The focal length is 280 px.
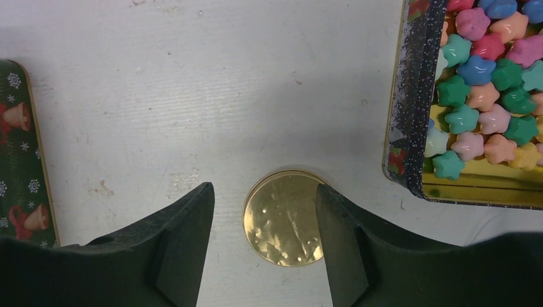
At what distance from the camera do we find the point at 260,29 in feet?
0.701

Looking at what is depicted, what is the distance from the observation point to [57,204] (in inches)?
9.23

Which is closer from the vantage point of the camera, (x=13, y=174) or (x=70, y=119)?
(x=13, y=174)

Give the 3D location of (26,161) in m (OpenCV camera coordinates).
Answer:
(-0.186, 0.006, 0.210)

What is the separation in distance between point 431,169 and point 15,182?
322 mm

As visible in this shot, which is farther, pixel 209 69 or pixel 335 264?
pixel 209 69

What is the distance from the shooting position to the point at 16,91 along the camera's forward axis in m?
0.205

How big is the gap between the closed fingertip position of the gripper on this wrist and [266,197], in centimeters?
7.7

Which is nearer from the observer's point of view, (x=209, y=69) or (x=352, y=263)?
(x=352, y=263)

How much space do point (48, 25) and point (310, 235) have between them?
0.864 ft

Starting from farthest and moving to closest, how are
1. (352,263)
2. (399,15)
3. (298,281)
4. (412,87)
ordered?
(298,281) > (399,15) > (412,87) > (352,263)

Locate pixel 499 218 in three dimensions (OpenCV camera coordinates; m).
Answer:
(0.203, 0.058, 0.243)

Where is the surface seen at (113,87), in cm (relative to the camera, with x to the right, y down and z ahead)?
(-12.4, -5.2, 21.9)

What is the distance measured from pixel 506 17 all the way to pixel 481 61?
0.036m

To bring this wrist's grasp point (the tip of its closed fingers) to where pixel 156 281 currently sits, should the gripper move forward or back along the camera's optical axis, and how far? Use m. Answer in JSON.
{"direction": "back", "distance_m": 0.078}

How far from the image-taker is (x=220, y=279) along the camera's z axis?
248 millimetres

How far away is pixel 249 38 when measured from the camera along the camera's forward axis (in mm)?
215

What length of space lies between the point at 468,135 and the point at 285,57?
156 millimetres

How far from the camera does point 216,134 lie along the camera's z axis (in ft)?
0.744

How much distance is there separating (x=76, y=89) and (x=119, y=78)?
36 mm

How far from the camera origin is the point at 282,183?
223mm

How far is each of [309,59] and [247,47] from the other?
0.162 ft

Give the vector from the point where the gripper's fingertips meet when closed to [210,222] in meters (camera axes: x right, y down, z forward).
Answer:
(-0.027, 0.017, -0.009)

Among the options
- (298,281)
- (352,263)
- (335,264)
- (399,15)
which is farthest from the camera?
(298,281)

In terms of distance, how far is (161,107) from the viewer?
22.2 centimetres

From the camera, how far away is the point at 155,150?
0.228m

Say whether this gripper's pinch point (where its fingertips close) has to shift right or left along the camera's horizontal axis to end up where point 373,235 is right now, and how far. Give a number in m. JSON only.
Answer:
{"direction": "right", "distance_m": 0.032}
